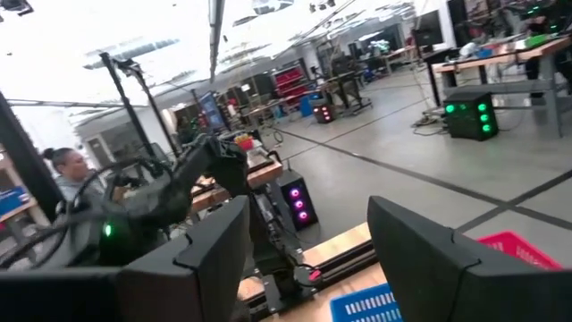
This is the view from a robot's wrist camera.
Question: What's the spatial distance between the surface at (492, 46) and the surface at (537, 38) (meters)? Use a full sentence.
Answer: The direct distance between the surface at (492, 46) and the surface at (537, 38) works out to 0.35 m.

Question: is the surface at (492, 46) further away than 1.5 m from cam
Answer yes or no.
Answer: Yes

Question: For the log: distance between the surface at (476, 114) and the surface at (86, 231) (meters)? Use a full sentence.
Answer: Measured point to point, the surface at (476, 114) and the surface at (86, 231) are 3.56 m apart.

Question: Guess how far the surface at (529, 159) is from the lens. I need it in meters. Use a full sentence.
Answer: The surface at (529, 159) has a depth from the camera of 2.43 m.

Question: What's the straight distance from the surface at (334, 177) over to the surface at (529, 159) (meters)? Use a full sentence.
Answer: The distance of the surface at (334, 177) from the surface at (529, 159) is about 1.85 m.

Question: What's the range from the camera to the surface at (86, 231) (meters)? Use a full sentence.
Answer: In camera coordinates, the surface at (86, 231) has a depth of 0.27 m.

